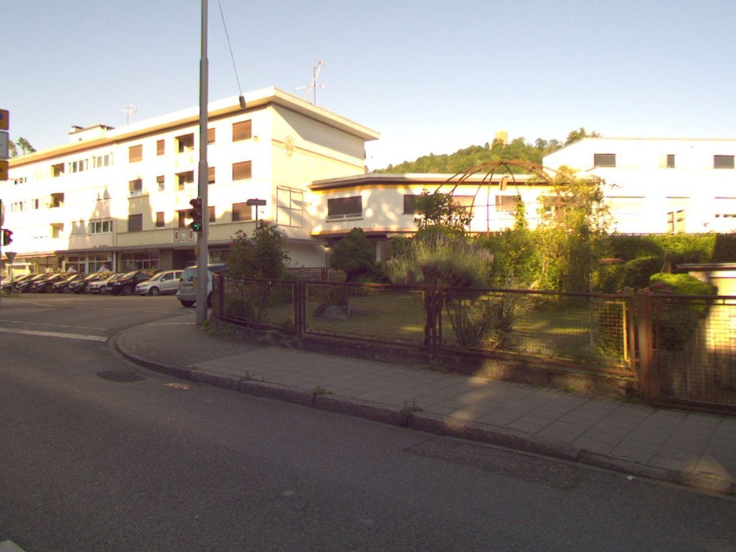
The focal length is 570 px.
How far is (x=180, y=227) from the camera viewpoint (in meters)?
42.4

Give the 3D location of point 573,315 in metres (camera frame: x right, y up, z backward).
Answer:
(4.37, -0.83, -12.83)

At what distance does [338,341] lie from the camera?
9.82 meters

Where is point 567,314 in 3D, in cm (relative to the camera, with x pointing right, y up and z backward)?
(436, -81, -1317)

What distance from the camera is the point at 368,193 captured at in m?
38.1

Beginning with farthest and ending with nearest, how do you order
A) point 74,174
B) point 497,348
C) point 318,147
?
point 74,174 > point 318,147 > point 497,348

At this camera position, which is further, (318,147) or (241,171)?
(318,147)

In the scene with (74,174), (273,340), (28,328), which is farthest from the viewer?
(74,174)

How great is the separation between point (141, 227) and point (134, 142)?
6.89m

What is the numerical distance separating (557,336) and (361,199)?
29.9 meters

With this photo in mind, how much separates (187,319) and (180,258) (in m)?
28.3

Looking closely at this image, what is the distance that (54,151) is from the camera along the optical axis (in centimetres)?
4840

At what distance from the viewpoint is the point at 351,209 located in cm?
3880

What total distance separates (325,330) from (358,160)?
3676cm

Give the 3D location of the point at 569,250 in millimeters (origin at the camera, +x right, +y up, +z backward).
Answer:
(5661, 704, -16881)

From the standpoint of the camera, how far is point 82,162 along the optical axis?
4793 cm

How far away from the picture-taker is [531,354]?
25.8 feet

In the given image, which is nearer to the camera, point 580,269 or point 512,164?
point 580,269

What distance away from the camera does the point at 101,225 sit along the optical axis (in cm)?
4643

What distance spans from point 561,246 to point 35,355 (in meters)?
11.6

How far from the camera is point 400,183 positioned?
126ft

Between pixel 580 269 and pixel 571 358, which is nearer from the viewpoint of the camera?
pixel 571 358

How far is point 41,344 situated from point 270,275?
5.07 metres
